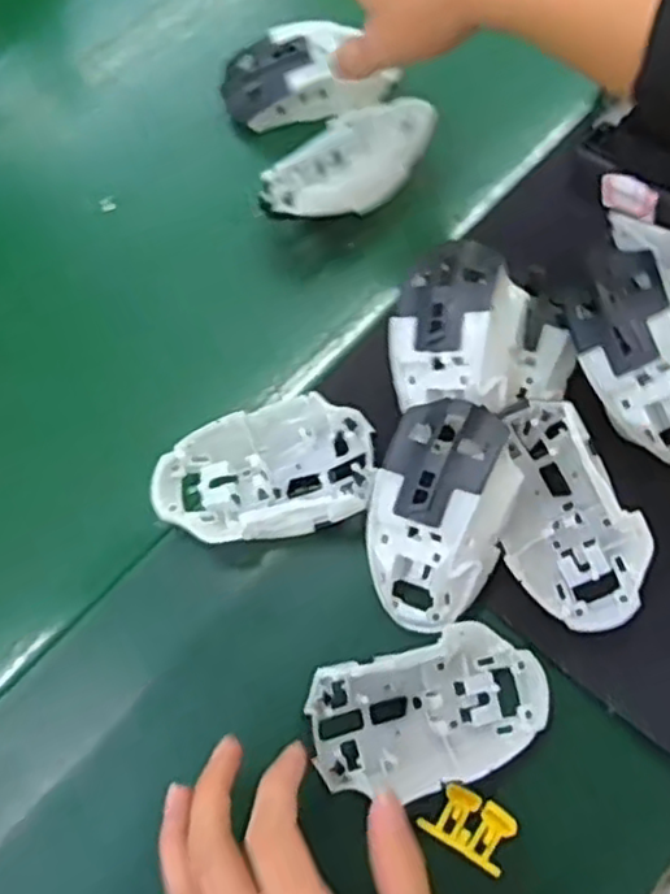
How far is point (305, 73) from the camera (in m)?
0.528
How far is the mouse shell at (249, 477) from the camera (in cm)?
44.0
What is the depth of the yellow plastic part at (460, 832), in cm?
40.4
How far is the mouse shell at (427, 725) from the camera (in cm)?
40.1
